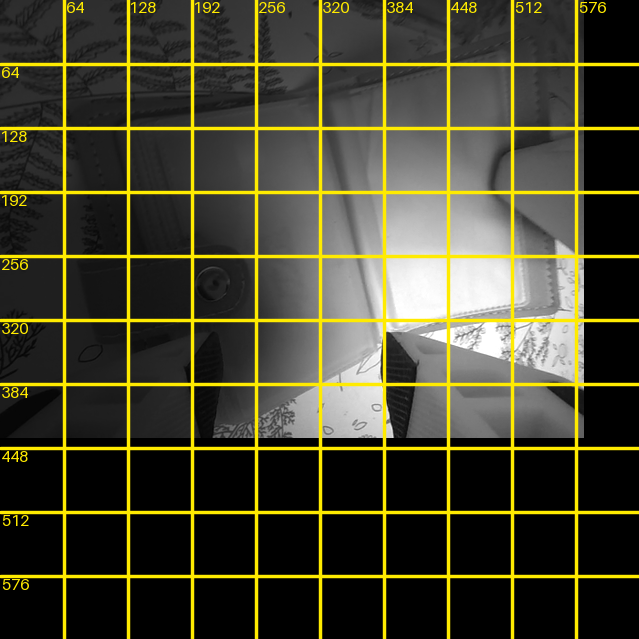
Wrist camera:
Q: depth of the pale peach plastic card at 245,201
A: 0.112 m
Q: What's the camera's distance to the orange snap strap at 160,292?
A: 0.093 m
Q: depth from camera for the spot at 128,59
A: 0.109 m
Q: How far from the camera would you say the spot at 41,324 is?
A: 0.095 m
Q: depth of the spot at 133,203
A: 0.101 m
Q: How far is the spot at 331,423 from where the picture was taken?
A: 0.137 m
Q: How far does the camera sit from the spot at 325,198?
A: 0.125 m
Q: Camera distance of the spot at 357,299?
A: 0.130 m
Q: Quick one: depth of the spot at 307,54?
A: 0.142 m
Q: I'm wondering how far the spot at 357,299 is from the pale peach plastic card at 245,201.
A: 0.055 m
